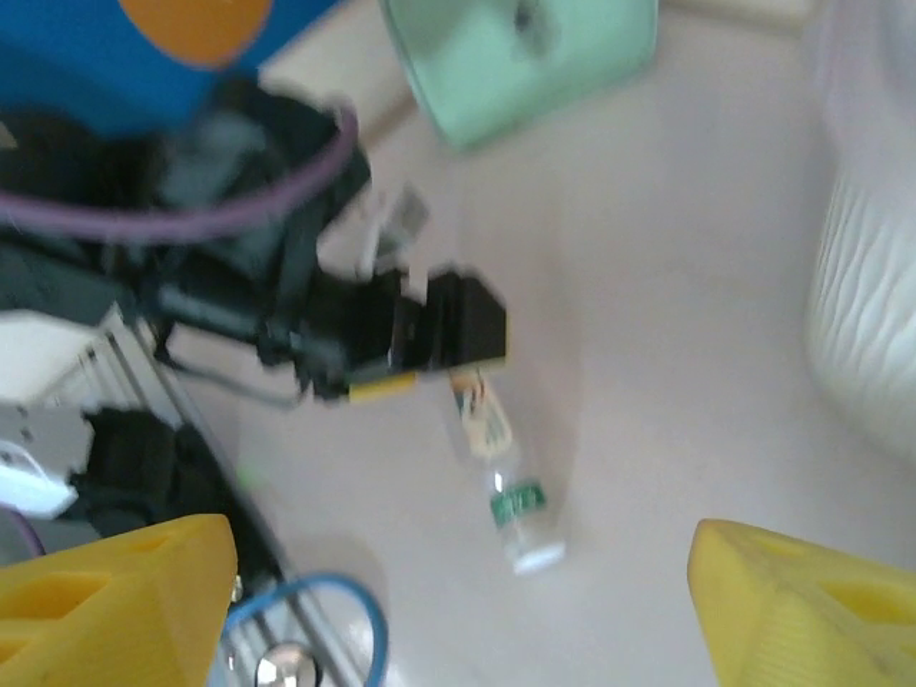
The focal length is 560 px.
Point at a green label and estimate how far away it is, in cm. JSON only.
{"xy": [523, 497], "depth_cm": 38.3}
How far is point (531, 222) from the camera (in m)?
0.563
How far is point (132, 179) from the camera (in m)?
0.245
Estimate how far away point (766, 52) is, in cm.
58.1
